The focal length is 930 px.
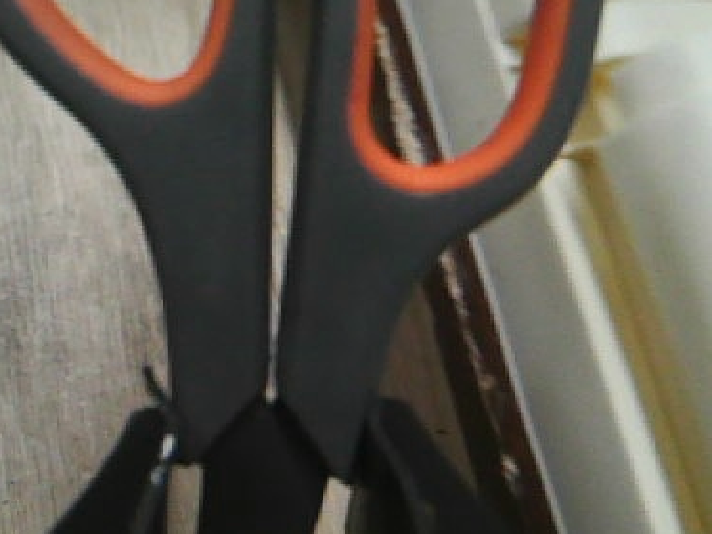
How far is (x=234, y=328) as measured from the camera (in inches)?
3.86

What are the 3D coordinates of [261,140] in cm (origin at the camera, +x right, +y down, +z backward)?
(-1.0, -1.3, -9.4)

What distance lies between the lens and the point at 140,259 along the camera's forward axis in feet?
0.893

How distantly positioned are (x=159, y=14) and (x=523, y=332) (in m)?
0.173

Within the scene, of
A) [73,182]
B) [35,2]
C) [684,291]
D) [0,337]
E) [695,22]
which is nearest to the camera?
[35,2]

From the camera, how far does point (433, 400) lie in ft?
0.730

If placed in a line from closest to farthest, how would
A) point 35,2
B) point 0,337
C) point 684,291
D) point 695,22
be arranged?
1. point 35,2
2. point 684,291
3. point 695,22
4. point 0,337

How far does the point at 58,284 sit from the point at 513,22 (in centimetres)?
14.3

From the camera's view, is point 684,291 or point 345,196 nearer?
point 345,196

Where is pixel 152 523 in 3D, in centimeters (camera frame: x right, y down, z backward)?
(-1.9, 2.4, -8.9)

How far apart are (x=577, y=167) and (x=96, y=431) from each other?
0.471 ft

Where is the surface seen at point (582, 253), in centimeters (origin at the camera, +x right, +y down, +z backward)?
(4.5, -0.3, -19.4)

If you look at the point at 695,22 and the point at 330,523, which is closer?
the point at 695,22

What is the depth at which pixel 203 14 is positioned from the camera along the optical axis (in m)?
0.314

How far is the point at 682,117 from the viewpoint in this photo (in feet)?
0.590

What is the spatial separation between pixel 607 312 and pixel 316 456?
102mm

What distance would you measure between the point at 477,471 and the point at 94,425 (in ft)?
0.345

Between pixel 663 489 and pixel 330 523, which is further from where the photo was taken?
pixel 330 523

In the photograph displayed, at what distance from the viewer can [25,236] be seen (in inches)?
10.23

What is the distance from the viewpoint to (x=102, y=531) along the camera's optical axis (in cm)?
8.5

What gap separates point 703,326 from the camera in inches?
6.94

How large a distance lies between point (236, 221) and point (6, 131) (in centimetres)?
19.9

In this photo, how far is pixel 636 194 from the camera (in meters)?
0.185
